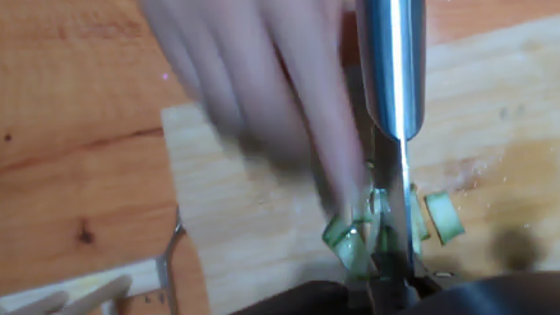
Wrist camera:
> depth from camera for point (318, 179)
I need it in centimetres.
Roughly 36.3 centimetres
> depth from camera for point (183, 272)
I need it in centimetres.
Roughly 38.8 centimetres
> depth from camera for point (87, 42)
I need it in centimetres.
Roughly 40.0 centimetres
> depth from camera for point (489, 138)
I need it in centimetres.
Roughly 35.3 centimetres
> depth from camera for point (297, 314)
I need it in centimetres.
Roughly 12.6 centimetres
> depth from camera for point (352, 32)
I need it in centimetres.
Roughly 37.1 centimetres
